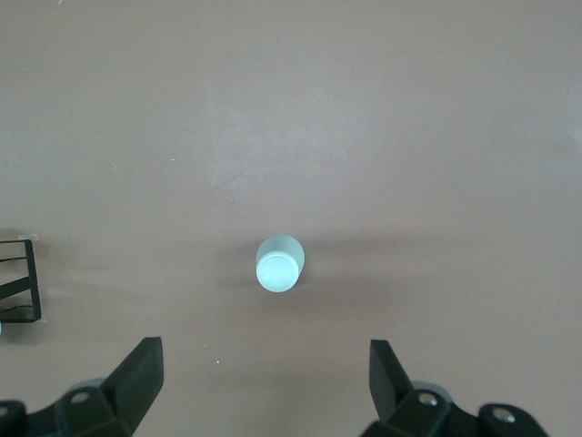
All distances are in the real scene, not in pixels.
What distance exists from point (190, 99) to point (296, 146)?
0.171 meters

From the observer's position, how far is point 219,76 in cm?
51.6

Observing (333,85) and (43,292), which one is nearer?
(333,85)

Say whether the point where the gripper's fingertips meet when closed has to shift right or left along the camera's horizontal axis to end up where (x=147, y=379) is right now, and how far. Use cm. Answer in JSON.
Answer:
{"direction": "left", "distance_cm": 4.6}

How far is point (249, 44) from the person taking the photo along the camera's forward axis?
0.510 metres

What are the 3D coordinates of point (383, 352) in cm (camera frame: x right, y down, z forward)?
(3.4, 5.0, 13.3)

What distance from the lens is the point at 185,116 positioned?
523mm

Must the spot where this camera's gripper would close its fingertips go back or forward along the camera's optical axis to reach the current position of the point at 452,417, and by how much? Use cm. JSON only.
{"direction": "back", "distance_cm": 6.3}

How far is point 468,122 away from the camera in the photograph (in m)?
0.517

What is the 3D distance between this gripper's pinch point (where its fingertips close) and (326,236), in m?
0.383

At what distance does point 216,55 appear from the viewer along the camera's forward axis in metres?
0.513

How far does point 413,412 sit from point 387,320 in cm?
48.0

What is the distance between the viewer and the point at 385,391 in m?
0.124

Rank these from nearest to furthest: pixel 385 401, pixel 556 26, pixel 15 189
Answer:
pixel 385 401 → pixel 556 26 → pixel 15 189

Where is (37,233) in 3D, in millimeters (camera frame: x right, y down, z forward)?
(-401, 21, 547)

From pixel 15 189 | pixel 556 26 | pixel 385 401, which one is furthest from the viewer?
pixel 15 189

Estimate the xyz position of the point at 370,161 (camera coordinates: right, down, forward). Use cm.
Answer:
(11.5, -8.7, 52.6)

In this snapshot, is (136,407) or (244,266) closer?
(136,407)

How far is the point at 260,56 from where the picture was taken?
512 millimetres

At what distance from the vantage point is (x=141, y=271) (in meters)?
0.551

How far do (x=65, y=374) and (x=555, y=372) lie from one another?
79.4cm

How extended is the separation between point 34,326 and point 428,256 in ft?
2.097

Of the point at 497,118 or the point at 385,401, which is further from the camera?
the point at 497,118

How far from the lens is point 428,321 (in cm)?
55.2

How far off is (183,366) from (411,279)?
39.0 cm

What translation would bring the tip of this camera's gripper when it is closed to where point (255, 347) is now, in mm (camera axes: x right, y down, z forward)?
(-50, 144, 398)

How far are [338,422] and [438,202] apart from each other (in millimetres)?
390
